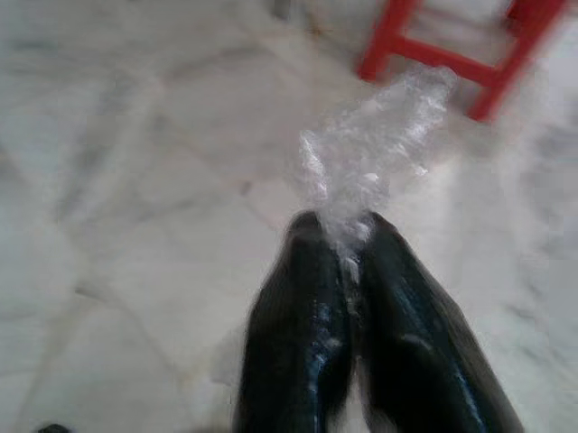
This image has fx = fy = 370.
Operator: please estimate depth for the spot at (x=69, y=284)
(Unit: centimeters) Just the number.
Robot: 79.3
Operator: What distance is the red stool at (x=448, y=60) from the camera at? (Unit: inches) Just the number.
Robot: 31.6
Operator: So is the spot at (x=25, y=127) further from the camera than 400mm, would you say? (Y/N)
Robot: Y
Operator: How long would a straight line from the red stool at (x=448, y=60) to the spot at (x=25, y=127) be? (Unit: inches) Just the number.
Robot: 39.3
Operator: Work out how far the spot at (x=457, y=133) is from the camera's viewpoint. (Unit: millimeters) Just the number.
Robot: 864
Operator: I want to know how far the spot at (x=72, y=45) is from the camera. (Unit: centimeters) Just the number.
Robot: 93.2
